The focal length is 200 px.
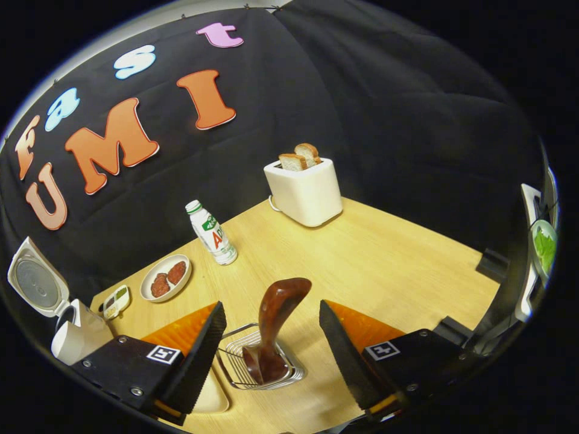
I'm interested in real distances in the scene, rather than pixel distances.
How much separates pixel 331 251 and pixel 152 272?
1.859 feet

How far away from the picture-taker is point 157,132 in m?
0.520

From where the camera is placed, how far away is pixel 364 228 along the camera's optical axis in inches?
16.94

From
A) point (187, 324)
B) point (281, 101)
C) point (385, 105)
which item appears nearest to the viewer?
point (187, 324)

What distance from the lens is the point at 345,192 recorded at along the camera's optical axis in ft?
3.352

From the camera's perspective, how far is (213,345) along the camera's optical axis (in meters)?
0.092

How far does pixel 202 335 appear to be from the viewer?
0.274ft

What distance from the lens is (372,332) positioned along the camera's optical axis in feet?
0.283

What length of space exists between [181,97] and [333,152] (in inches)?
29.58

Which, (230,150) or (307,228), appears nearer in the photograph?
(307,228)

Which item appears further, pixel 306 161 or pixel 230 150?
pixel 230 150

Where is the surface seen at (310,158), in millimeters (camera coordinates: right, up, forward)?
(52, 157, 441)

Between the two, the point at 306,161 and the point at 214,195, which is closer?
the point at 306,161

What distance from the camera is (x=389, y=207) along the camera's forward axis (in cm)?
87.5

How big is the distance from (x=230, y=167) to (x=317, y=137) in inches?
17.40

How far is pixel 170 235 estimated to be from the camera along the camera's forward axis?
69.1 cm

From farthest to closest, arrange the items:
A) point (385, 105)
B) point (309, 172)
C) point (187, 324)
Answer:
point (385, 105), point (309, 172), point (187, 324)

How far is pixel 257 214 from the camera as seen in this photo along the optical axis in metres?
0.684

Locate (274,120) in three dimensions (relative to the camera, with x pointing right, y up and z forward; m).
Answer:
(-0.052, 0.461, 0.720)

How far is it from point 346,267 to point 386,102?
72.9cm

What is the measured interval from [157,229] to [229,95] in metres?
0.688

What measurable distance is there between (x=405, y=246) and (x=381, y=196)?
0.617 meters

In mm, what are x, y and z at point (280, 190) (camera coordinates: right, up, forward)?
(-24, 81, 508)
